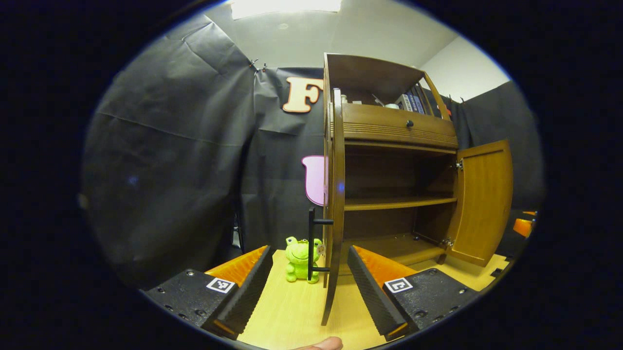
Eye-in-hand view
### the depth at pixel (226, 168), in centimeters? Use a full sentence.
The estimated depth of pixel (226, 168) from the camera is 57.2 cm.

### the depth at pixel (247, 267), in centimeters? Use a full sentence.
The estimated depth of pixel (247, 267) from the camera is 9.4 cm.

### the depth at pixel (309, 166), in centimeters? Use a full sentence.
The estimated depth of pixel (309, 166) from the camera is 80.8 cm.

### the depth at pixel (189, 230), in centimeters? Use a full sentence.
The estimated depth of pixel (189, 230) from the camera is 37.5 cm.

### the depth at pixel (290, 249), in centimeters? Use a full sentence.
The estimated depth of pixel (290, 249) from the camera is 52.2 cm.

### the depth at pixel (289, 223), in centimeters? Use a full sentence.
The estimated depth of pixel (289, 223) from the camera is 79.1 cm.

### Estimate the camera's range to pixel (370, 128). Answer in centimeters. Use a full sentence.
The camera sees pixel (370, 128) at a depth of 42.6 cm.

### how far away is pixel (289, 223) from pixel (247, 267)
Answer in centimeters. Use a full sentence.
The straight-line distance between pixel (247, 267) and pixel (289, 223) is 72.8 cm.

